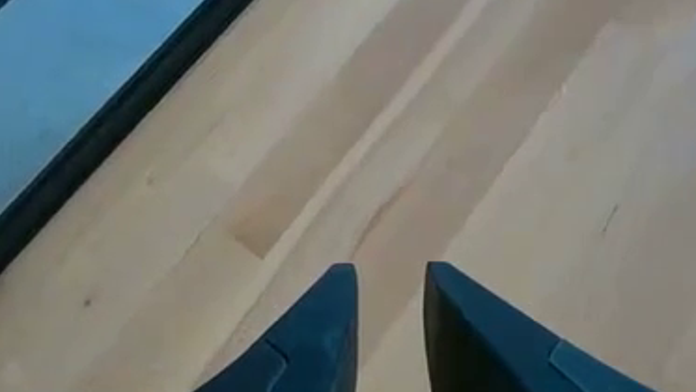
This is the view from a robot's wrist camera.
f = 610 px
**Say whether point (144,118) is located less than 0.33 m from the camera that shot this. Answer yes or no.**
No

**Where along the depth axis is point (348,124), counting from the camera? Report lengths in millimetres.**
Depth: 438 mm.

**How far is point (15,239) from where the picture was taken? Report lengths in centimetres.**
Roughly 41.6 cm.

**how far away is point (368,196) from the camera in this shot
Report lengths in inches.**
It's roughly 16.3 in from the lens.

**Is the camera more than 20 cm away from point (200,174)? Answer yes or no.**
Yes

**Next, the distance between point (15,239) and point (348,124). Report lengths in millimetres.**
About 248 mm, straight-line.

